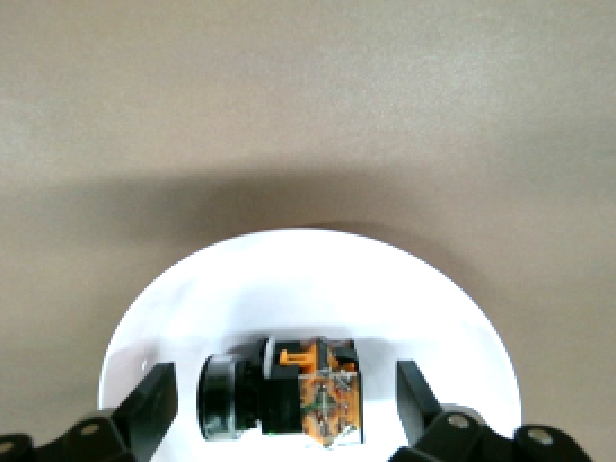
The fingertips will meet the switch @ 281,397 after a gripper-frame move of 0.001 m left, 0.004 m down and 0.017 m back.
